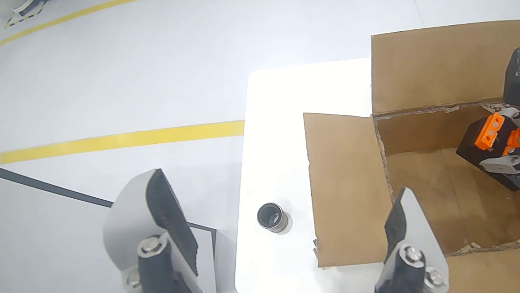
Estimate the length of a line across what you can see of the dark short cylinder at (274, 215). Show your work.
Real span ≈ 4.9 cm
Edge pixels: (263, 227), (281, 209)
Apparent span = √((281 - 263)² + (227 - 209)²) = 25 px
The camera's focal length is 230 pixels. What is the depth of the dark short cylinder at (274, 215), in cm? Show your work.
Distance from the camera = focal length × real span / apparent span = 230 × 4.9 / 25 = 45.1 cm
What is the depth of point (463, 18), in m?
1.403
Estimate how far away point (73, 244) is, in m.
0.426
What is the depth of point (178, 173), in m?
1.266
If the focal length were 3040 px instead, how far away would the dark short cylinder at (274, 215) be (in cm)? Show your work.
Distance from the camera = focal length × real span / apparent span = 3040 × 4.9 / 25 = 595.8 cm
